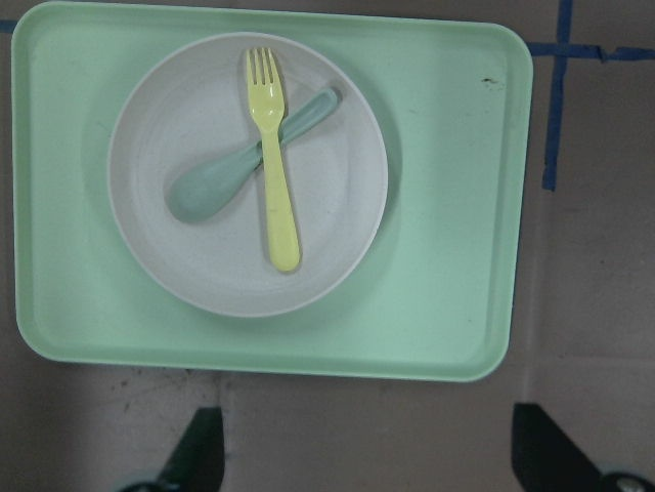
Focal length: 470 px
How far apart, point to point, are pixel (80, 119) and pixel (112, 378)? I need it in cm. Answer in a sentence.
In the real scene, pixel (80, 119) and pixel (112, 378) are separated by 20.2 cm, point to point.
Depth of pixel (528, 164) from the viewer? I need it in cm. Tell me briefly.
Pixel (528, 164) lies at roughly 36.1 cm from the camera.
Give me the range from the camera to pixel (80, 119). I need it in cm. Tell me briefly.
The camera is separated from pixel (80, 119) by 35.3 cm.
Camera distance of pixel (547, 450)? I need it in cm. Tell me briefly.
The z-distance from the camera to pixel (547, 450) is 12.2 cm.
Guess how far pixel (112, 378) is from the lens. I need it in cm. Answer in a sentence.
From the look of it, pixel (112, 378) is 37.5 cm from the camera.
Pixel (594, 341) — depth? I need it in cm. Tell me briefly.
The depth of pixel (594, 341) is 37.6 cm.
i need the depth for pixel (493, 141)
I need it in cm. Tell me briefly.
The z-distance from the camera to pixel (493, 141) is 35.9 cm.
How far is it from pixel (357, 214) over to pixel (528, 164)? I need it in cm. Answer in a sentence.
A string stretched from pixel (357, 214) to pixel (528, 164) would measure 13.6 cm.
